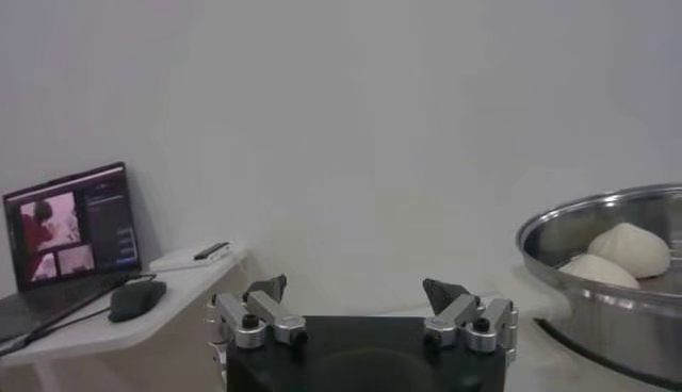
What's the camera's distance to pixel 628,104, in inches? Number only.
23.2
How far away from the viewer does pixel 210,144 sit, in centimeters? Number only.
76.6
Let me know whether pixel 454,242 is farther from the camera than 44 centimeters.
yes
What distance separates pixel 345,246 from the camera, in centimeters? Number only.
74.2
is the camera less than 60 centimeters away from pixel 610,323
yes
